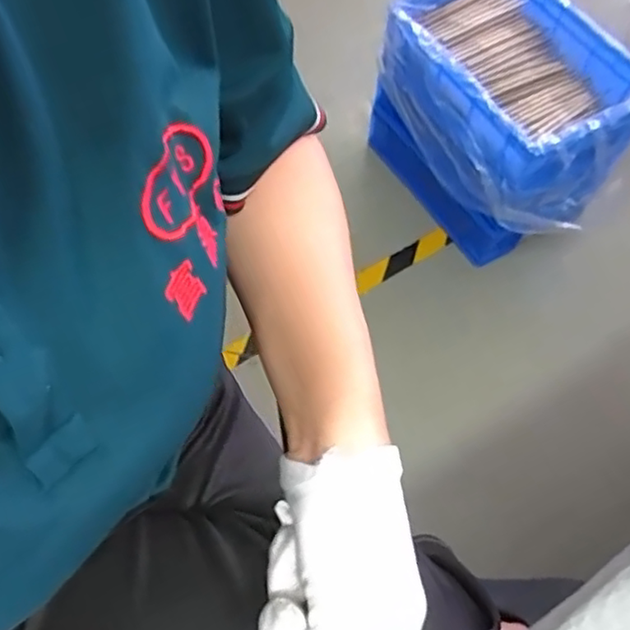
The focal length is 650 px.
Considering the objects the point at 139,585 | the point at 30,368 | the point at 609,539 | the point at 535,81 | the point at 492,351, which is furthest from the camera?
the point at 492,351

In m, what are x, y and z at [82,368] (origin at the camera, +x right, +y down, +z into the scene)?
(-0.079, 0.018, 0.218)

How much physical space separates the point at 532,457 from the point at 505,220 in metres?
0.69

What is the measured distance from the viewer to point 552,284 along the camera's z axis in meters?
1.53

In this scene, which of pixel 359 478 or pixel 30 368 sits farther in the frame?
pixel 359 478

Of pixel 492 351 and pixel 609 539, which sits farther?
pixel 492 351

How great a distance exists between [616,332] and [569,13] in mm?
644

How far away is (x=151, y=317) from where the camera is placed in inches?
9.09

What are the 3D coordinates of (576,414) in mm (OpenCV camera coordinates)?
(595, 229, 1454)

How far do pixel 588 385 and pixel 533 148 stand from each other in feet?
2.17

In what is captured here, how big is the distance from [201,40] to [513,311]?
4.772 ft

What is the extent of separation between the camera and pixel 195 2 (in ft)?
0.77

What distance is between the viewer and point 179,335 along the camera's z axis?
241mm

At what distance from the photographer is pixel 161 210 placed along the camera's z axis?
22.6cm

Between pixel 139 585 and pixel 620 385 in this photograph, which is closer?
pixel 139 585

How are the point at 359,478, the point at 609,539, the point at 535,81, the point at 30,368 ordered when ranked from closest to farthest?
1. the point at 30,368
2. the point at 359,478
3. the point at 535,81
4. the point at 609,539

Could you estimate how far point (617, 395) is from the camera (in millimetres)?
1388

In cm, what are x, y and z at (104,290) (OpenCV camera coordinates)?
(-7.1, -0.8, 21.7)

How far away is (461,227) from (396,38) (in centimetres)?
34.8

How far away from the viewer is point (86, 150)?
20.4 centimetres

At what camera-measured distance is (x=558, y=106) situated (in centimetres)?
110.5

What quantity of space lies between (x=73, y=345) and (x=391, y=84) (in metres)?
1.06

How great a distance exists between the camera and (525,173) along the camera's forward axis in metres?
1.04
